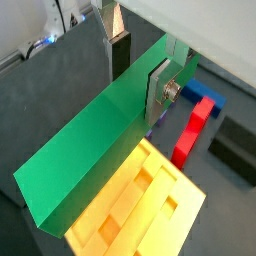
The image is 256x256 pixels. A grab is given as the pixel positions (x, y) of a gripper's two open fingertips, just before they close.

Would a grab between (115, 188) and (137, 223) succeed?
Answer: Yes

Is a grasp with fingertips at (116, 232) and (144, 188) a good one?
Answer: Yes

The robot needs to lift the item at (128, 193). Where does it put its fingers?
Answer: [[117, 192], [137, 216]]

